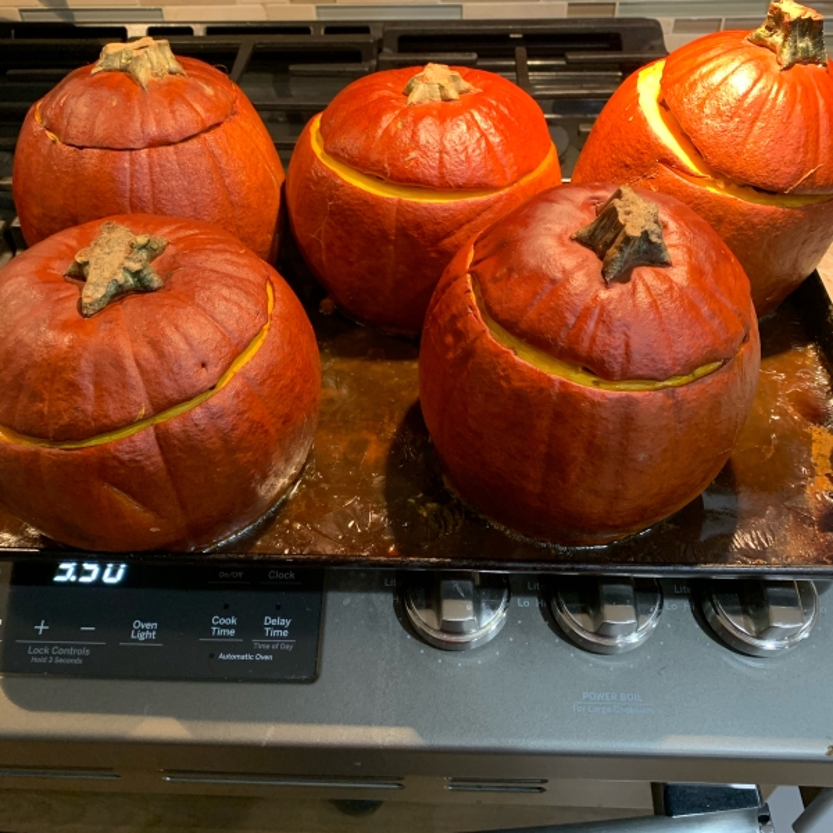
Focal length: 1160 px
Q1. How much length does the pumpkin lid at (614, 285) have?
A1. ~5.2 inches

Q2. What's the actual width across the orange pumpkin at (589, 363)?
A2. ~6.7 inches

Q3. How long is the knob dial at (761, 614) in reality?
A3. ~2.3 inches

